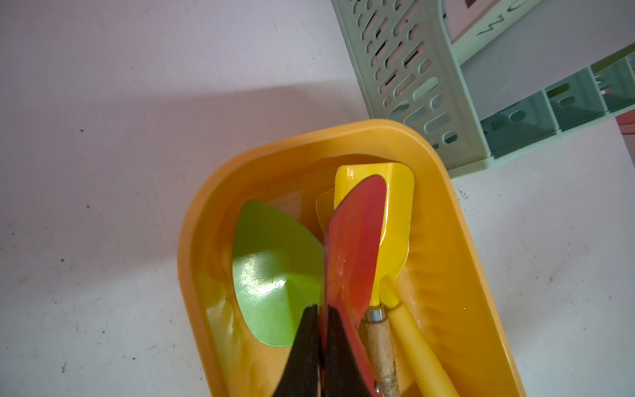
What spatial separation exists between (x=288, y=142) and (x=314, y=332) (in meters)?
0.08

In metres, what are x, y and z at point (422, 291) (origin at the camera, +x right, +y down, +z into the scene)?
(0.088, 0.077, 0.189)

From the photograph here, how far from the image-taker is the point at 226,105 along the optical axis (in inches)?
6.85

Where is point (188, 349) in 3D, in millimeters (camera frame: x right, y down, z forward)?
(-84, 94, 144)

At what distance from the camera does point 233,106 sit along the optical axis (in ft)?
0.58

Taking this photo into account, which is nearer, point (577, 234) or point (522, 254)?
point (522, 254)

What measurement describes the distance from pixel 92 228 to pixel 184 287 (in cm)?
9.6

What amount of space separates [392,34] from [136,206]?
0.709 ft

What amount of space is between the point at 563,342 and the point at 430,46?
35.3cm

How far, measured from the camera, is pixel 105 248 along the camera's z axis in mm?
137

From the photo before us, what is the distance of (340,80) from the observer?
0.695ft

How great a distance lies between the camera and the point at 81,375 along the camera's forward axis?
0.13 m

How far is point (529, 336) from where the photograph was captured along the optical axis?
24.5 cm

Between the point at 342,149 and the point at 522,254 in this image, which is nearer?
the point at 342,149

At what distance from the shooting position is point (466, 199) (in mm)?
244

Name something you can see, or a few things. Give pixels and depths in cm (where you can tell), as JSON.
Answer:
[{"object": "red shovel", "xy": [353, 240]}, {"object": "green shovel", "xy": [271, 275], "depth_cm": 15.1}]

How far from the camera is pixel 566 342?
26.2cm

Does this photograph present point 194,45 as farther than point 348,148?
Yes
